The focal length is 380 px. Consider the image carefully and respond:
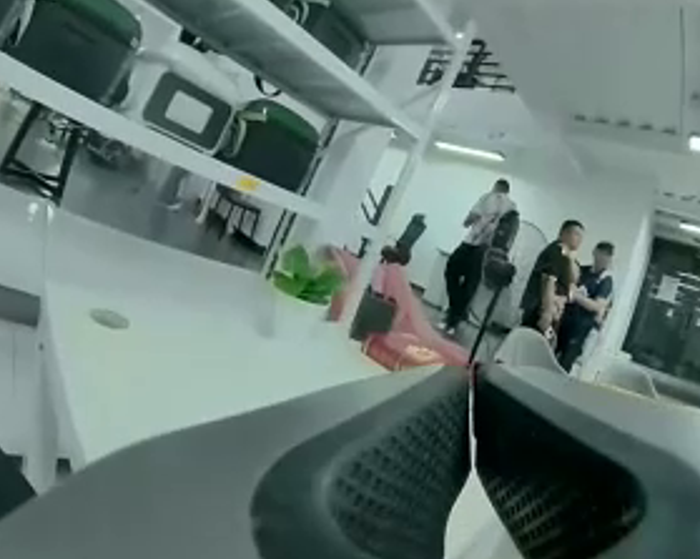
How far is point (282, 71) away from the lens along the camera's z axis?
1395 mm

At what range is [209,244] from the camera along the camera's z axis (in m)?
4.160

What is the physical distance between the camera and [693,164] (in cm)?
289.8

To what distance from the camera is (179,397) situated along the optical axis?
49.6 cm

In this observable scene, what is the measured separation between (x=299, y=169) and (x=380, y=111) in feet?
1.144

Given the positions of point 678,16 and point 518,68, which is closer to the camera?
point 678,16

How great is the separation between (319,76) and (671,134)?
3.596 meters

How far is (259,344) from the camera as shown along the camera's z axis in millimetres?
763

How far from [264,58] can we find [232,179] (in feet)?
2.087

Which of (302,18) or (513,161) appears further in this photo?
(513,161)

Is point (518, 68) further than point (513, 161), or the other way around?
point (513, 161)

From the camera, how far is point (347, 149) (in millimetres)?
1781

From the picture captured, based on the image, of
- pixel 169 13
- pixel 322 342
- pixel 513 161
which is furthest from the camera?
pixel 513 161

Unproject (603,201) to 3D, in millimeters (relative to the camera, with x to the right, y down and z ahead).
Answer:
(3175, -872, 4036)

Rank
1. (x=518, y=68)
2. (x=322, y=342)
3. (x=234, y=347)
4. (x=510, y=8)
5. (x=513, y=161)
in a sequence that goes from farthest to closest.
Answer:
(x=513, y=161), (x=518, y=68), (x=510, y=8), (x=322, y=342), (x=234, y=347)

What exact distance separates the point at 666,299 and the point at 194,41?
21.924 feet

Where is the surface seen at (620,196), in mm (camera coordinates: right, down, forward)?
(3366, -913, 3894)

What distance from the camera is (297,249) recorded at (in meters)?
0.829

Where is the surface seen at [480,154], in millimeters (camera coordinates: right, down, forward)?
(1832, -1780, 5029)

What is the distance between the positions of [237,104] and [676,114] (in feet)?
11.647

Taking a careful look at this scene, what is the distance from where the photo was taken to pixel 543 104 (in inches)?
120.03

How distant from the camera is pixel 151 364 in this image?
0.534 meters

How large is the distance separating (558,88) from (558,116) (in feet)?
1.243
